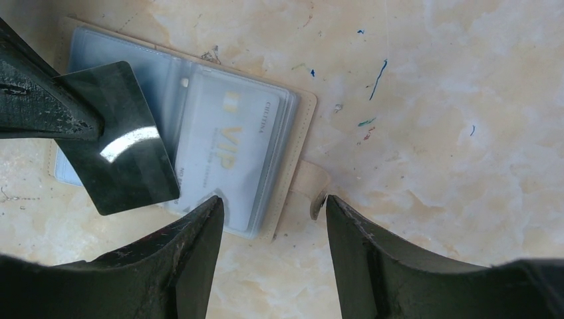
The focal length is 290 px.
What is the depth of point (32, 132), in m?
0.143
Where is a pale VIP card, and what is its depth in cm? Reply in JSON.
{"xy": [229, 114], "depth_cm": 16.7}
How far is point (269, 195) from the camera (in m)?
0.180
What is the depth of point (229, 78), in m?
0.165
